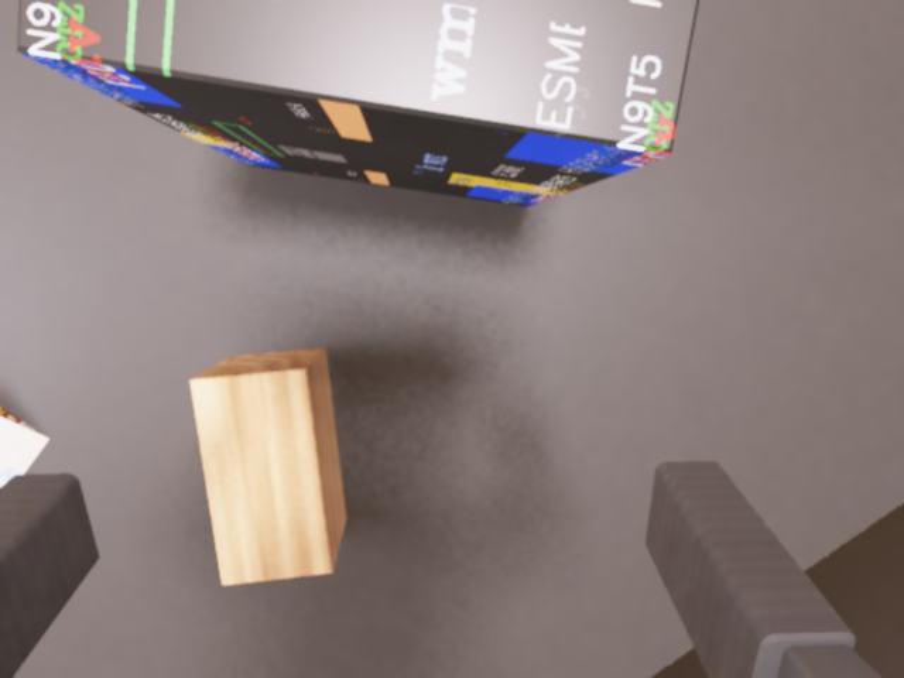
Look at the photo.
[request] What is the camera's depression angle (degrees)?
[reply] 81 degrees.
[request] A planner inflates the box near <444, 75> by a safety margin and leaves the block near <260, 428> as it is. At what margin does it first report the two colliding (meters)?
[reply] 0.062 m.
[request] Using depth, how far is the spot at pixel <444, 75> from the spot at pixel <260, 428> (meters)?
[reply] 0.132 m.
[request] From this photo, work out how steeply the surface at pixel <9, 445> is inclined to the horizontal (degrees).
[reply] 17 degrees.
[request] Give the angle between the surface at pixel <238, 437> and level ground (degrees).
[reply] 0 degrees.
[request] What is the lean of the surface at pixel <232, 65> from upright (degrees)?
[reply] 90 degrees.
